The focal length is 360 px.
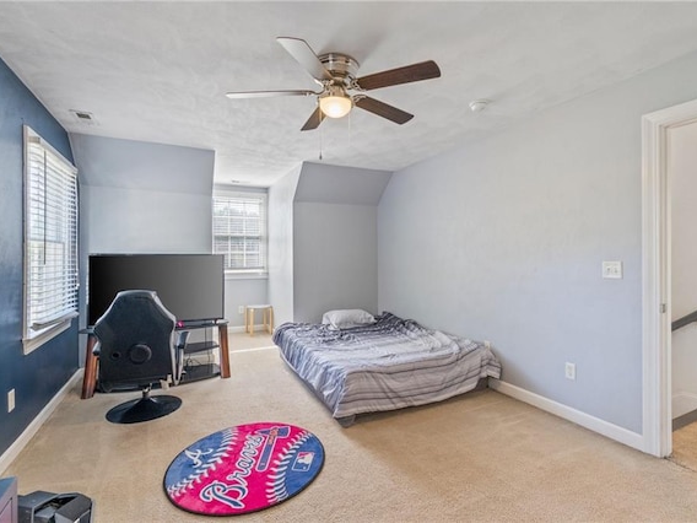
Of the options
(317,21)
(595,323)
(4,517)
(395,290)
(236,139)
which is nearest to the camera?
(4,517)

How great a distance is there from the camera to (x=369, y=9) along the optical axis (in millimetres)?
1680

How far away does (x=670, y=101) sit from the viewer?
7.15 ft

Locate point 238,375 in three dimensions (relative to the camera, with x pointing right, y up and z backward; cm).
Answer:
(-119, -123, -388)

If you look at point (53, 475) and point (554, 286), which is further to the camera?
point (554, 286)

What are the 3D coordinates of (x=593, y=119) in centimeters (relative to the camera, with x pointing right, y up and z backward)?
(177, 103, -258)

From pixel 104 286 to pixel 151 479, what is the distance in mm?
2179

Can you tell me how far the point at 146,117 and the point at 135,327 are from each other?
175cm

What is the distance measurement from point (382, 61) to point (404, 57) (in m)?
0.13

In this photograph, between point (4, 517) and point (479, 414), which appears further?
point (479, 414)

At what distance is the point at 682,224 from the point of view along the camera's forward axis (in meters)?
2.89

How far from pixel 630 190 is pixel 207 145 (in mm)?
3715

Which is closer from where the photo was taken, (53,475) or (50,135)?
(53,475)

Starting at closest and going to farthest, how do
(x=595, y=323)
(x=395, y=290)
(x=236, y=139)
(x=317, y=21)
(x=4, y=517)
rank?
(x=4, y=517)
(x=317, y=21)
(x=595, y=323)
(x=236, y=139)
(x=395, y=290)

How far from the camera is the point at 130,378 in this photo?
2.75m

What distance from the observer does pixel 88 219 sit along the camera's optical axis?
12.9ft

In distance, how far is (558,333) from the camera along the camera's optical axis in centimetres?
283

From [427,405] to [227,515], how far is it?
1823 millimetres

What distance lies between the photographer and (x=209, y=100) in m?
2.67

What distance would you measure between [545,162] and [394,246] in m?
2.37

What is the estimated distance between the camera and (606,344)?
251 centimetres

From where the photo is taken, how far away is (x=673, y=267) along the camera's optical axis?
2948mm

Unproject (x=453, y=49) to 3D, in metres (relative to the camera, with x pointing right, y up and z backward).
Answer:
(0.60, 1.20, -2.03)
